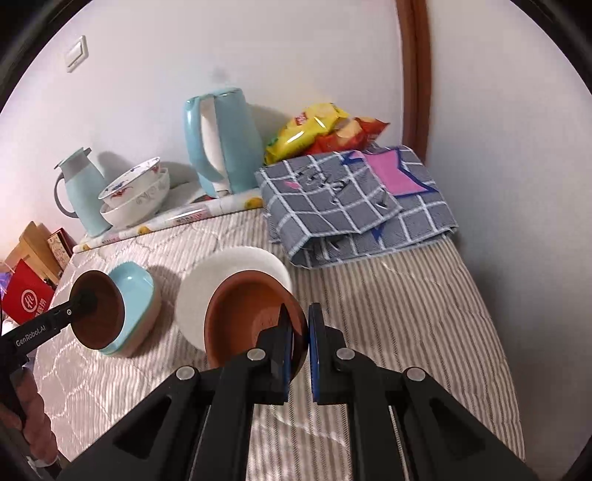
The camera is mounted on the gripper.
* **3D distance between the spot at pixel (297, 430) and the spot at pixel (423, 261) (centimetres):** 25.3
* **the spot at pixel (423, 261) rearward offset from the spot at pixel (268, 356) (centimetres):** 19.8
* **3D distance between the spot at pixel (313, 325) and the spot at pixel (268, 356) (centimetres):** 2.7
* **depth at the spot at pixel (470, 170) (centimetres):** 33.0
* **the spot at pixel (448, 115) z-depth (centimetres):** 33.6
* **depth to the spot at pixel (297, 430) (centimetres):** 16.6
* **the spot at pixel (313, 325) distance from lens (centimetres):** 9.7
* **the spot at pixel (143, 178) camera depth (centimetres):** 37.2
